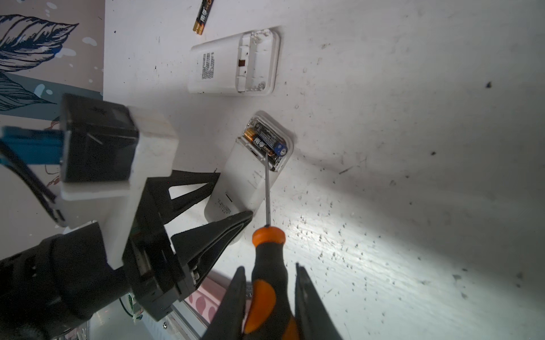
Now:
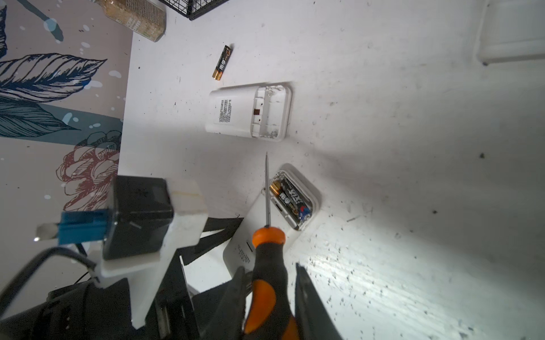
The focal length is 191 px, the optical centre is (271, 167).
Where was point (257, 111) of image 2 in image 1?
[242, 62]
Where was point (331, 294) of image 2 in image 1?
[322, 250]
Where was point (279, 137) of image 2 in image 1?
[267, 89]
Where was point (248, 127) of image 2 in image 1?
[233, 82]
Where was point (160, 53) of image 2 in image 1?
[136, 12]
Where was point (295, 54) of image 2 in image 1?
out of view
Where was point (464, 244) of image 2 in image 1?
[463, 184]
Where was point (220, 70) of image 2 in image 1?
[202, 22]
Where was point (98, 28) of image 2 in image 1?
out of view
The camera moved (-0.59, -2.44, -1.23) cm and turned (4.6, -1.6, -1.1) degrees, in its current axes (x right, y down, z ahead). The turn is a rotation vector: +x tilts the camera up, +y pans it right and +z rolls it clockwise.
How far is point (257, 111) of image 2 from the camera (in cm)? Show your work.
Same point in image 1: (242, 62)
Lens distortion: small, but non-square pixels can throw off triangulation
Depth by eye ≈ 20.7 cm
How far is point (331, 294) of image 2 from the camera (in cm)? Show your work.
Same point in image 1: (322, 250)
Lens distortion: small, but non-square pixels can throw off triangulation
Depth by eye ≈ 16.5 cm
